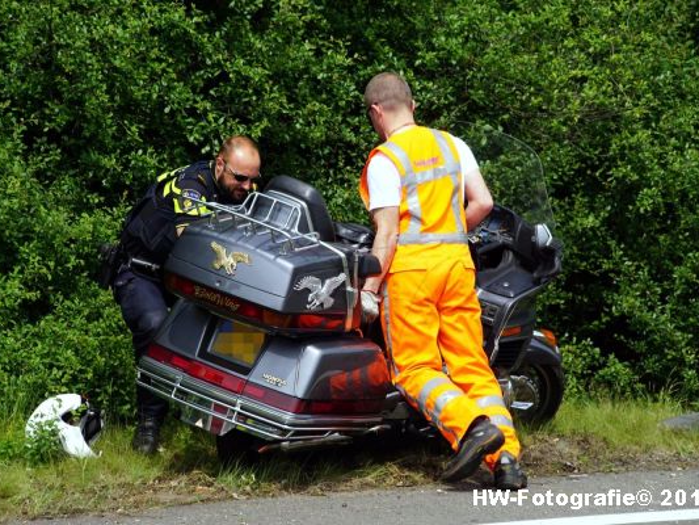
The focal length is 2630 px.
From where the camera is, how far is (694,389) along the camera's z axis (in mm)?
18152

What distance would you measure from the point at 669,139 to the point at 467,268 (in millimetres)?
6268

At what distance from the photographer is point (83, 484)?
12268 mm

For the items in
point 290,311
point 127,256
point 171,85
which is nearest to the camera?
point 290,311

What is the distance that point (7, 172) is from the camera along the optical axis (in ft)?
51.2

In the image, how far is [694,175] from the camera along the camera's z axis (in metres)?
18.2

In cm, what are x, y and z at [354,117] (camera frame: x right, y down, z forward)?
(4, -99, 1789)

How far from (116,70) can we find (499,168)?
2.84m

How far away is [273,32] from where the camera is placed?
679 inches

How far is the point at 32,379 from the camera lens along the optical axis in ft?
47.5

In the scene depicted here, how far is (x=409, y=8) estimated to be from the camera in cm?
1911

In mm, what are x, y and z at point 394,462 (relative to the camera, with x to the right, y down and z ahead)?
(226, 1014, 13345)

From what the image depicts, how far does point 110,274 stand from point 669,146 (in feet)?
19.1

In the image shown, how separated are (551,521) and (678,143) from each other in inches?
299

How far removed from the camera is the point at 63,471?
12665 mm

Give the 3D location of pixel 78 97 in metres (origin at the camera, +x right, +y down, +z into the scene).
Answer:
(-1.68, -1.02, 16.32)

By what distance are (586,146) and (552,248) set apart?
16.7 feet

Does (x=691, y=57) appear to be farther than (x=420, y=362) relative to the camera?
Yes

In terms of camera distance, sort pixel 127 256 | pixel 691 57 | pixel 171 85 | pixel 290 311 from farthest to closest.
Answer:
pixel 691 57 > pixel 171 85 > pixel 127 256 > pixel 290 311

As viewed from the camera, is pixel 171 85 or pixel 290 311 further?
pixel 171 85

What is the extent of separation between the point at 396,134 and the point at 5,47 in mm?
4120

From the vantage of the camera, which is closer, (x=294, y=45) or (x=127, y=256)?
(x=127, y=256)

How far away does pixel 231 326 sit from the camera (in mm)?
12193
